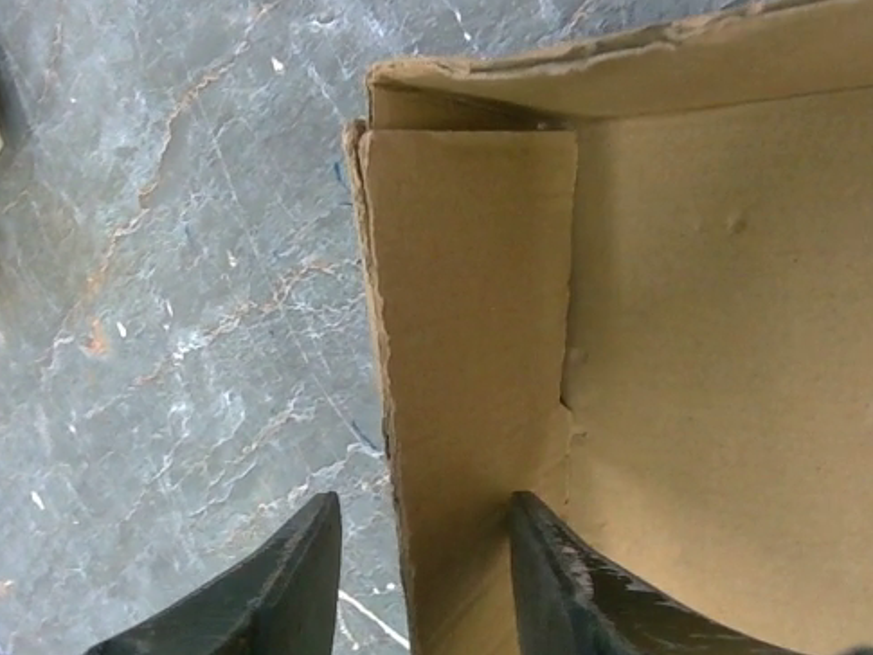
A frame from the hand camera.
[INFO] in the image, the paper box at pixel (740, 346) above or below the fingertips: above
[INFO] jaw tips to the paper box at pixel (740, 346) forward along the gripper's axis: 14 mm
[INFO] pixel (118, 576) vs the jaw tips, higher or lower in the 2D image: lower
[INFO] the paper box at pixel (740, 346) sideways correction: right 62 mm
